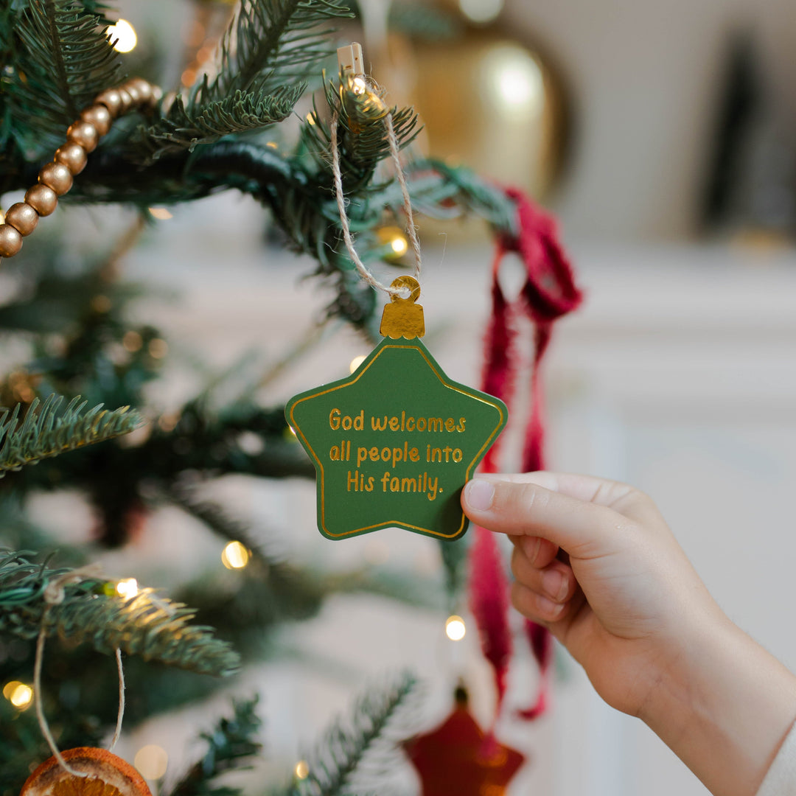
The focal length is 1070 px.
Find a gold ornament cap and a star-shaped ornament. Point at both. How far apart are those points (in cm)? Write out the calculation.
Gold ornament cap: pixel (404, 312), depth ≈ 36.2 cm
Star-shaped ornament: pixel (395, 434), depth ≈ 36.3 cm
Offset across the image ≈ 4.1 cm
Depth offset = 36.3 − 36.2 = 0.1 cm
Distance = √(offset across the image² + depth offset²) = √(4.1² + 0.1²) = 4.1 cm
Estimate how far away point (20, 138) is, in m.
0.347
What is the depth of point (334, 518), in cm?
36.4
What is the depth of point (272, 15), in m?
0.328
